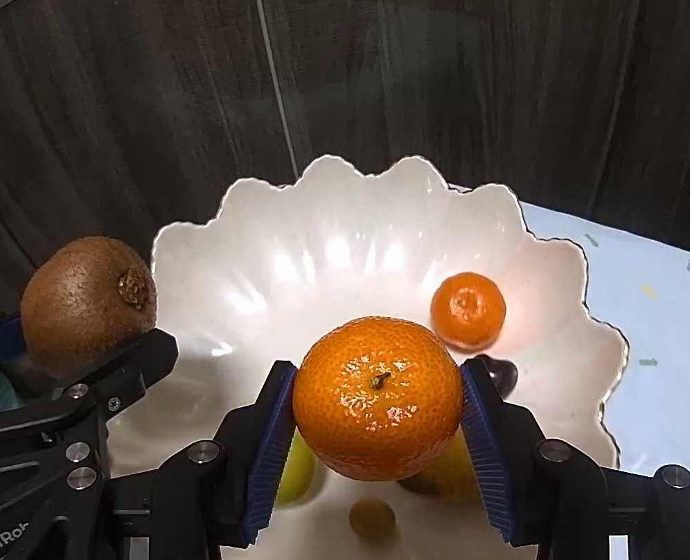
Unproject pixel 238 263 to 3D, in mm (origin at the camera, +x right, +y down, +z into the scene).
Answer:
(-74, -11, 292)

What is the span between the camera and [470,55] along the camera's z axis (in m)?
0.399

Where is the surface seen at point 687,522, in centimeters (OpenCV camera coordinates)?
(5.7, 4.3, 4.6)

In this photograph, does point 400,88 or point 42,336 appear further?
point 400,88

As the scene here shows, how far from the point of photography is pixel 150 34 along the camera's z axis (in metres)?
0.324

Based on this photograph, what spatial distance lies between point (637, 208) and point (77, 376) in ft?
2.081

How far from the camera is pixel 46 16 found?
0.276 m

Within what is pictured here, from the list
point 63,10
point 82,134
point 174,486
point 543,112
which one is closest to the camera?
point 174,486

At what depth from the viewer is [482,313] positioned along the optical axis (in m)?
0.234

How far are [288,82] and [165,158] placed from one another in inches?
6.27

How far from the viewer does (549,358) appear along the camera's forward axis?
220 millimetres

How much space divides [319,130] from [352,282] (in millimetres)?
216

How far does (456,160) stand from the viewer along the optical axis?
502mm

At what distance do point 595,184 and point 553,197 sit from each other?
83 millimetres

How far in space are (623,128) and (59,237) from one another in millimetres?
774

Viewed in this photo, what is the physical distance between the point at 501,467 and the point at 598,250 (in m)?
0.290

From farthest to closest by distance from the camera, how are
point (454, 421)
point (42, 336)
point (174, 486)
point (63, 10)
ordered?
point (63, 10), point (42, 336), point (454, 421), point (174, 486)

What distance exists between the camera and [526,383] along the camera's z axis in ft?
0.747

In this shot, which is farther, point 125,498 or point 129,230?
point 129,230

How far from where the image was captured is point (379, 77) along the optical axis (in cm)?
40.5

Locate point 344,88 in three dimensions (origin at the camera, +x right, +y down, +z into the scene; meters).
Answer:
(-0.003, -0.196, 0.409)

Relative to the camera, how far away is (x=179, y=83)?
36.9 cm

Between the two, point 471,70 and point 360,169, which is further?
point 360,169
